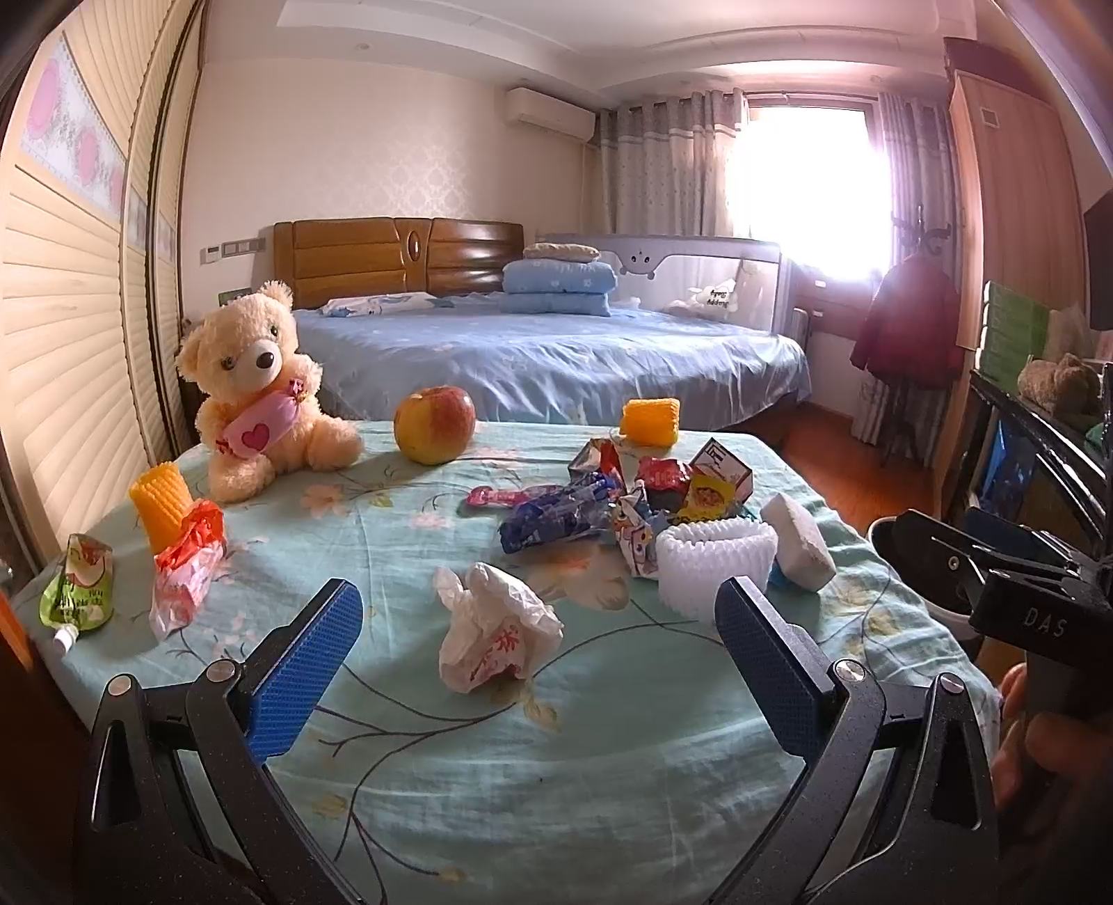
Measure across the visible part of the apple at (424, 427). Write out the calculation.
Real size ~ 9.3 cm
Opposite edges: (394, 432), (476, 419)
Size in the image = sqrt((476 - 394)**2 + (432 - 419)**2) = 83 px
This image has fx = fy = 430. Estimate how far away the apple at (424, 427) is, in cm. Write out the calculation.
Depth = focal length * real size / size in the image = 430 * 9.3 / 83 = 48.2 cm
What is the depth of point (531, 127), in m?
2.669
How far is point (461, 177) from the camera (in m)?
2.512
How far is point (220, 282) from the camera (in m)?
1.761
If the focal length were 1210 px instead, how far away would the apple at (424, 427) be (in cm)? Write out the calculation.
Depth = focal length * real size / size in the image = 1210 * 9.3 / 83 = 135.6 cm
